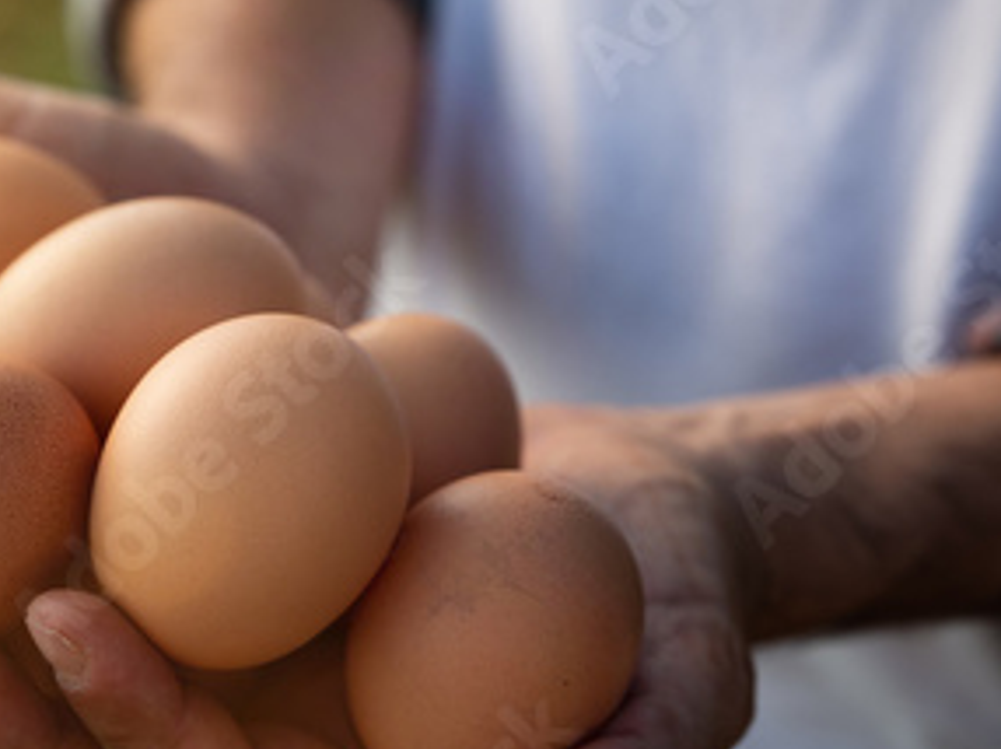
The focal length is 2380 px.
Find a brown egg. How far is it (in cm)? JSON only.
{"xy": [250, 488], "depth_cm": 34.8}
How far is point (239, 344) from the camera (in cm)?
34.8
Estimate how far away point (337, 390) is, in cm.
34.9
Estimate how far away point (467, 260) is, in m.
0.495
